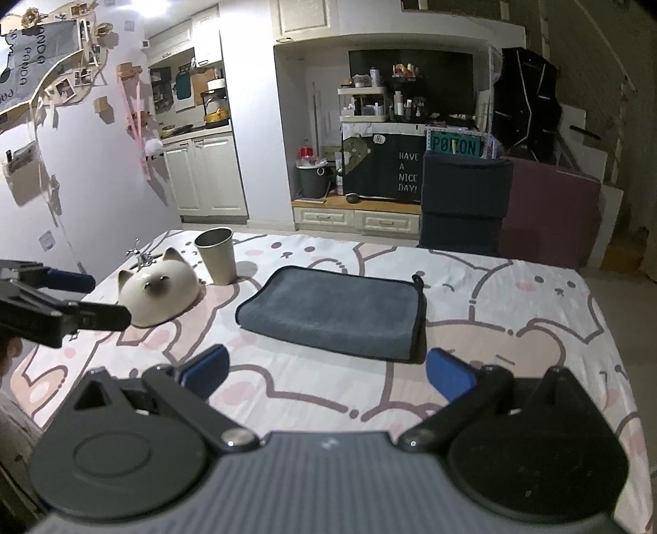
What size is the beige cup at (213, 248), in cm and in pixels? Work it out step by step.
Actual size ≈ 12.2 cm
Edge pixels: (212, 228), (217, 285)
Size in pixels = √((217 - 212)² + (285 - 228)²) = 57 px
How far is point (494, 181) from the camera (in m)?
1.046
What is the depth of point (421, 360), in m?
0.428
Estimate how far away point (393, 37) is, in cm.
150.0
